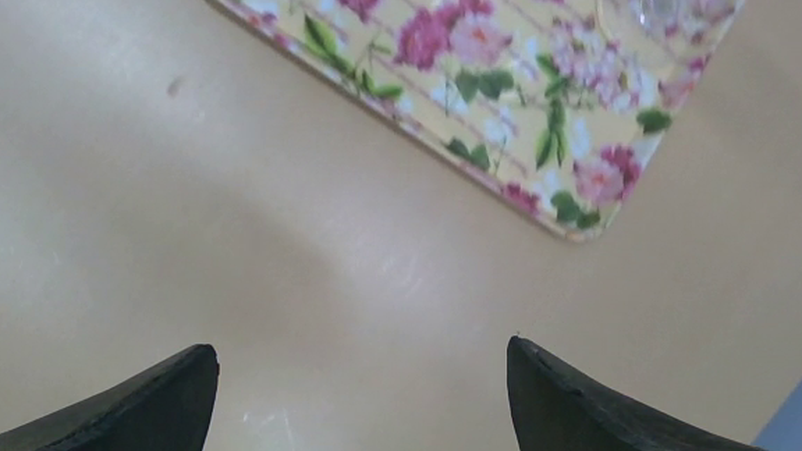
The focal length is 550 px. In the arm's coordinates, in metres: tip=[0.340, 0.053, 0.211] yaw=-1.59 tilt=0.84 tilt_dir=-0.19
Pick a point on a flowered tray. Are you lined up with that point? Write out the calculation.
Flowered tray: pixel (483, 49)
Spot straight below the gripper: (314, 299)
Offset right in the picture ≈ 0.103 m
Offset up in the picture ≈ 0.149 m
Picture right, in the arm's axes = (cos(yaw), sin(yaw)) = (cos(-1.59), sin(-1.59)) = (-0.019, -1.000)
Picture up, in the arm's axes = (-sin(yaw), cos(yaw)) = (1.000, -0.019)
Move = offset right × picture right + offset up × picture up = 0.103 × (-0.019, -1.000) + 0.149 × (1.000, -0.019) = (0.147, -0.106) m
Goal = tip + move = (0.340, 0.053) + (0.147, -0.106) = (0.487, -0.053) m
Distance to move = √(0.147² + (-0.106)²) = 0.181 m
Lined up (within 0.02 m)? 0.181 ≥ 0.02, so no
